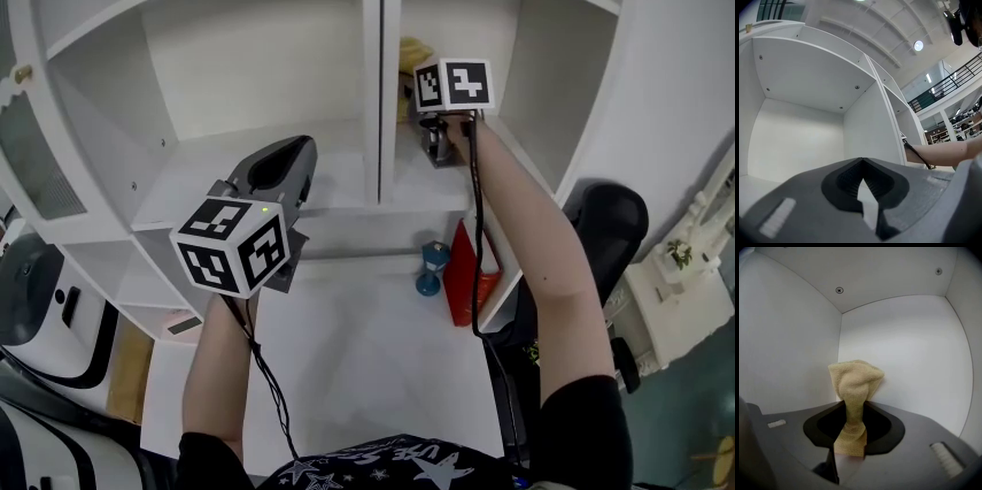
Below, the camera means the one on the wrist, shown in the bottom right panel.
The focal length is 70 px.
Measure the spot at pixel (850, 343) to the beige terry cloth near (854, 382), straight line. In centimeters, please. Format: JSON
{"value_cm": 8.1}

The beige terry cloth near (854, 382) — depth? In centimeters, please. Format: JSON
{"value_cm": 9.3}

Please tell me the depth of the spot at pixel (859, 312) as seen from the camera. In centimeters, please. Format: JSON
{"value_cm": 13.4}

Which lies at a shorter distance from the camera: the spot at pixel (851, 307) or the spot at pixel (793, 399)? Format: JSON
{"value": "spot at pixel (793, 399)"}

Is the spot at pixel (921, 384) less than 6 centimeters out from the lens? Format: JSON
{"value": false}

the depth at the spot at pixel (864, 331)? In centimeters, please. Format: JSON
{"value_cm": 12.6}

